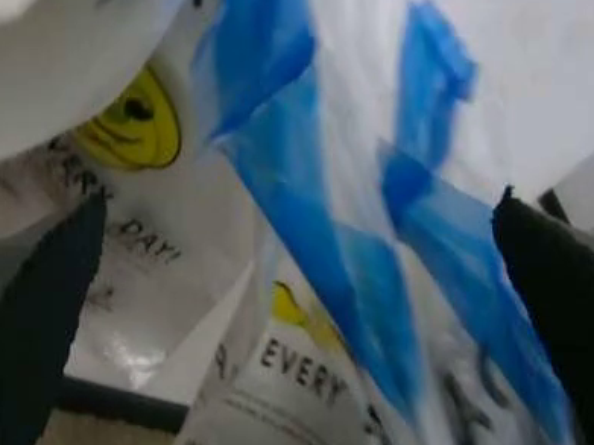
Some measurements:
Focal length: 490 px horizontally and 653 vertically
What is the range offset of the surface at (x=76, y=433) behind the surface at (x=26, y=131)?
34.6 cm.
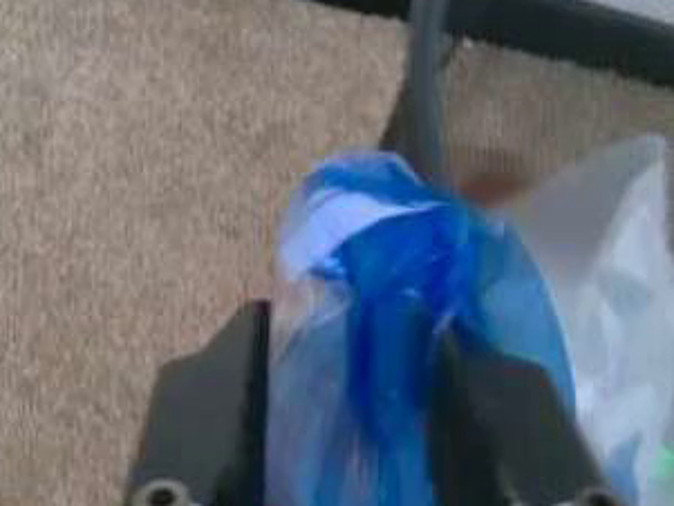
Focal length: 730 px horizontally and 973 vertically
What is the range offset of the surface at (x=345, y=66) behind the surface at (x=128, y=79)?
8.2 cm.
